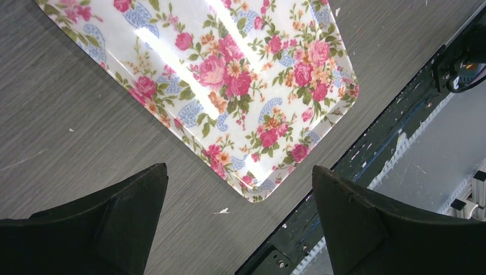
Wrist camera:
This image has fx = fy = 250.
What advance is still needed to bring the fingertips level with the floral tray @ 233,67?
[A] 13.2 cm
[B] 3.7 cm
[C] 7.0 cm

A

How big is the sideways gap from the hand to the floral tray @ 233,67, and which way? [centimeters]

left by 0.7 cm

